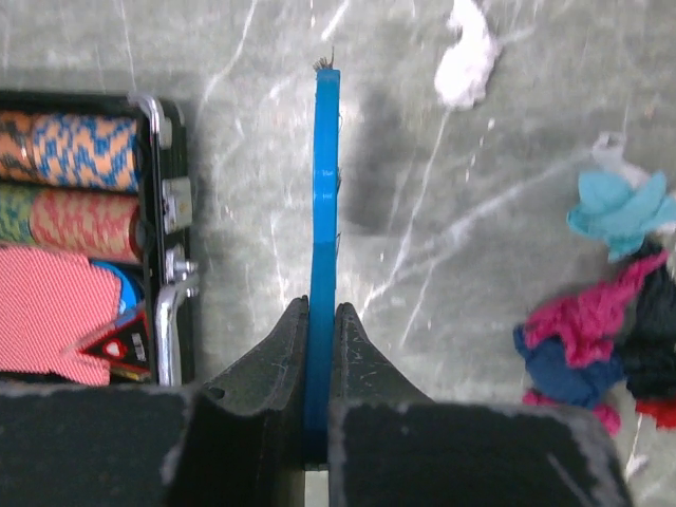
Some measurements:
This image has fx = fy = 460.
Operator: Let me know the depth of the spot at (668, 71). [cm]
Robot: Depth: 21.6 centimeters.
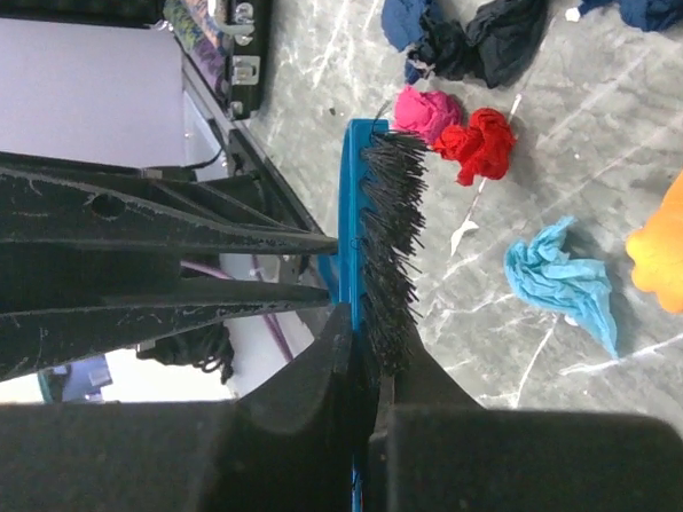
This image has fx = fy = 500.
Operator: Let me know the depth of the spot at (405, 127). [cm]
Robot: Depth: 28.3 centimeters.
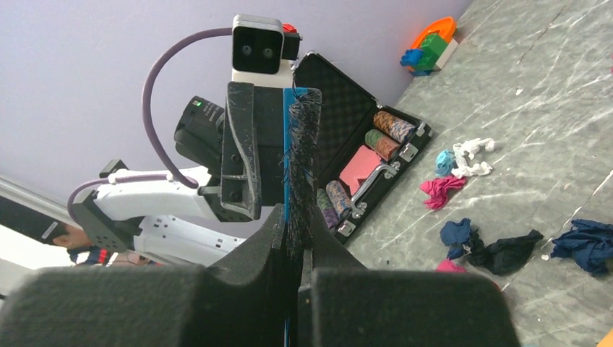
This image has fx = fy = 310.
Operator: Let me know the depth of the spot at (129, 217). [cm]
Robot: Depth: 45.7 centimeters.
